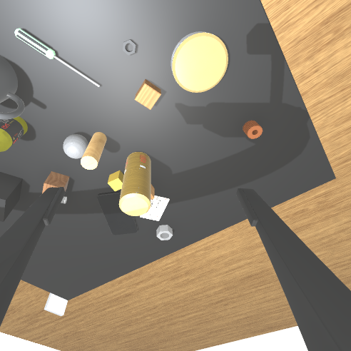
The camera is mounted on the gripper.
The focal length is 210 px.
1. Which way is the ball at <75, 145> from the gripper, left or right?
Left.
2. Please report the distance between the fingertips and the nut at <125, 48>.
28.1 cm.
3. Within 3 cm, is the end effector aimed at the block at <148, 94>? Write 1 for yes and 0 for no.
1
